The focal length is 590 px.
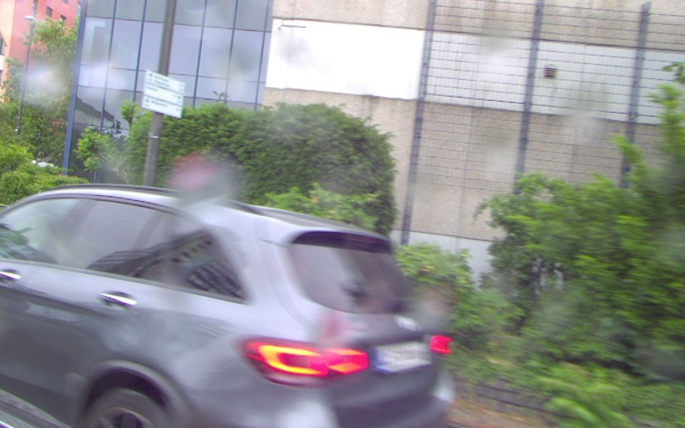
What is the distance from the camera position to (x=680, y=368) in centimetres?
541

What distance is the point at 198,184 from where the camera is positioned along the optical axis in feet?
45.8

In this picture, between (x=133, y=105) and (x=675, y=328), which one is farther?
(x=133, y=105)

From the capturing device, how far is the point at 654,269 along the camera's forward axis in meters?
5.57

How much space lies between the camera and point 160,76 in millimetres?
10452

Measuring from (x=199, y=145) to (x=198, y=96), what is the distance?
3.34 meters

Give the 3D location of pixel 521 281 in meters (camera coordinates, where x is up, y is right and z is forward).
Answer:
(-1.22, 3.36, 10.99)

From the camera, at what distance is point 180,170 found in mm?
14240

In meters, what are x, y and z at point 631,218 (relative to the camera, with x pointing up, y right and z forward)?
(-0.04, 3.15, 6.40)

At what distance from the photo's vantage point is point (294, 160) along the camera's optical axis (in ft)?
39.9

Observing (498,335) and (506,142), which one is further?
(506,142)

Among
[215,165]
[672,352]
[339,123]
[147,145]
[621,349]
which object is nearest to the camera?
[672,352]

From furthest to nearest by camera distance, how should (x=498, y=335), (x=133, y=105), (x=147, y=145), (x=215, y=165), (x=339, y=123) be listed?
(x=133, y=105) → (x=147, y=145) → (x=215, y=165) → (x=339, y=123) → (x=498, y=335)

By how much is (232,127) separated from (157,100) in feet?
11.0

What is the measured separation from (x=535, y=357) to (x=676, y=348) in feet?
4.43

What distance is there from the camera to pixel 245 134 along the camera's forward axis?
13086 millimetres

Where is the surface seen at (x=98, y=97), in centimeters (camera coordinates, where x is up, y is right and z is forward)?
(191, -416, 1023)

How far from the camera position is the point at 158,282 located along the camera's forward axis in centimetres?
272

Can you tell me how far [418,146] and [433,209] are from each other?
1.48m

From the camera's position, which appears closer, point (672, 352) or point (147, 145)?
point (672, 352)

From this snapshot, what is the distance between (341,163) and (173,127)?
4.81 metres

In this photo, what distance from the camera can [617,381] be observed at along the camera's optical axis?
5.57m

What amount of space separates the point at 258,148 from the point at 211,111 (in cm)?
221
